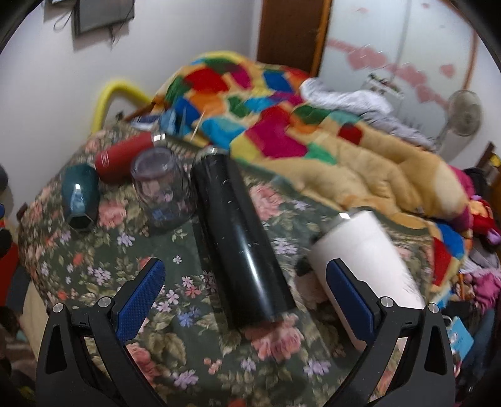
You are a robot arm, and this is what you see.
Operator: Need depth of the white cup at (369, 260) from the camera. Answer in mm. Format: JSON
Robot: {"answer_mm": 133}
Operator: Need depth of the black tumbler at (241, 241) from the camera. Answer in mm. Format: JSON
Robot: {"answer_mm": 163}
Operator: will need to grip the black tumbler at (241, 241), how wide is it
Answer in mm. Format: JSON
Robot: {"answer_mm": 56}
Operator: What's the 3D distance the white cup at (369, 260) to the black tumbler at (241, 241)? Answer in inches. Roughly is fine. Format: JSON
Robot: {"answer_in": 4}
